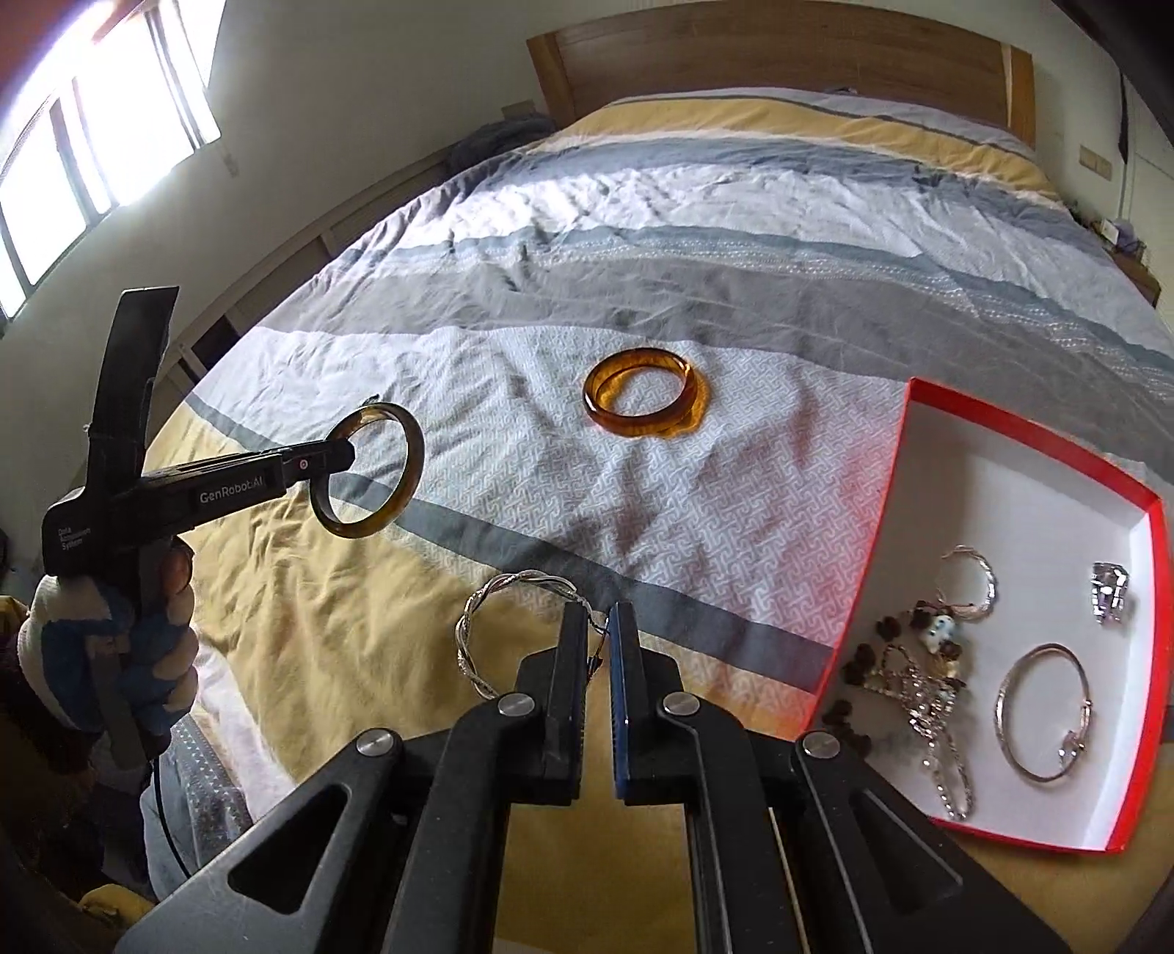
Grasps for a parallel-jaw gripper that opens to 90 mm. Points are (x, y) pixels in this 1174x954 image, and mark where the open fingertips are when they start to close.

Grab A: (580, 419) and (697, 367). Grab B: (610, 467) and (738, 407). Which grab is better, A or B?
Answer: A

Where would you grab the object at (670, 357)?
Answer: [[575, 404], [707, 377]]

